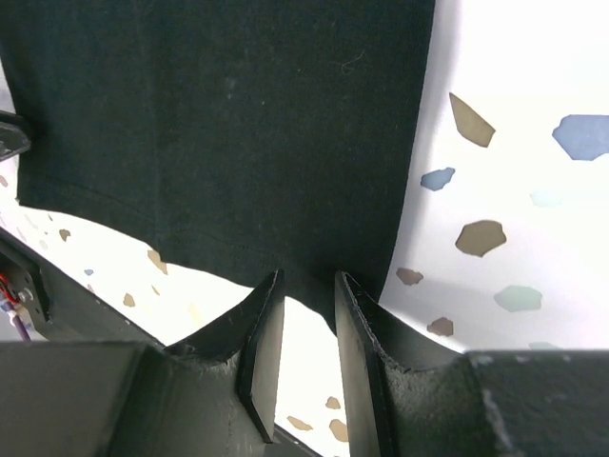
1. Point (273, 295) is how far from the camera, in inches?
4
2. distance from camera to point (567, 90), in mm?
94
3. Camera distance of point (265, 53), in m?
0.13
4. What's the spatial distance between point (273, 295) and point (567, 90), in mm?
97
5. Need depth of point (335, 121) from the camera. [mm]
129
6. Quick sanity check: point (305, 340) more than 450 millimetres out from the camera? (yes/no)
no
